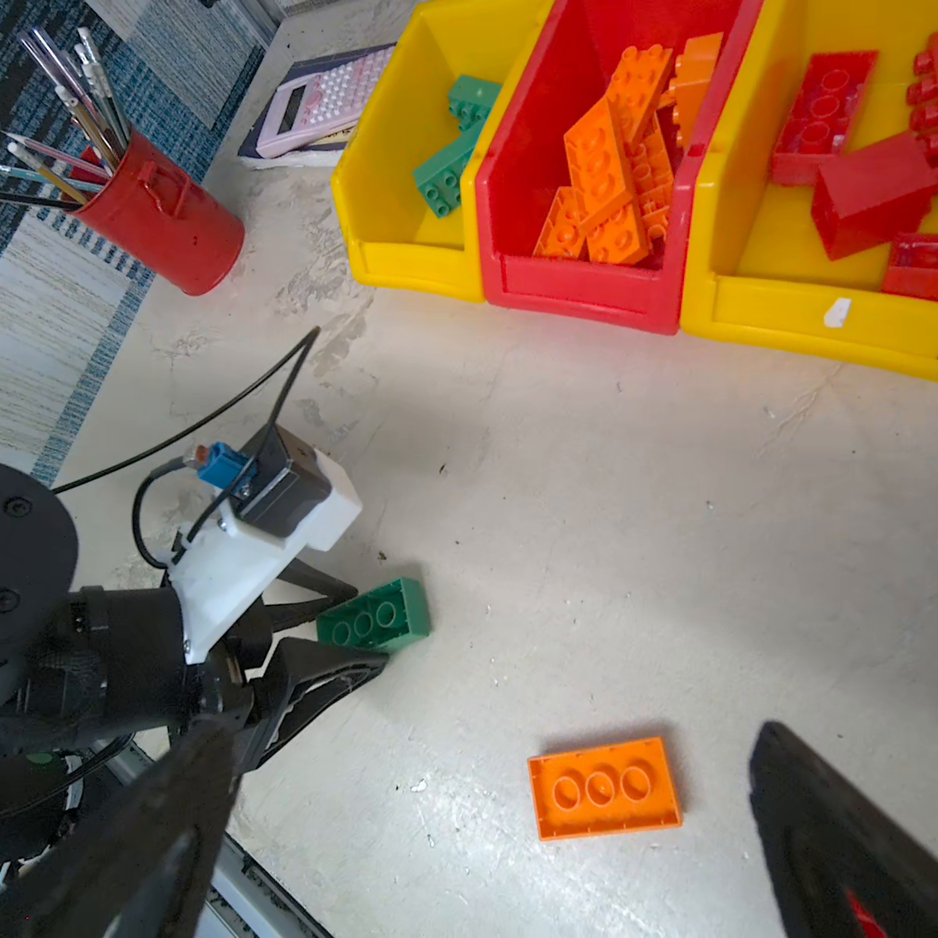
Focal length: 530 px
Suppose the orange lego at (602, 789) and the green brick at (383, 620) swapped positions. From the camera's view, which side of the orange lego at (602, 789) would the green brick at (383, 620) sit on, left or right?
right
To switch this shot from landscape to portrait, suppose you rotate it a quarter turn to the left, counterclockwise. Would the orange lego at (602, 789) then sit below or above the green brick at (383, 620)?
above
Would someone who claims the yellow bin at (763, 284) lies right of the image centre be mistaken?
no
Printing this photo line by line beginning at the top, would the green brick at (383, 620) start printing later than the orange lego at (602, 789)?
no
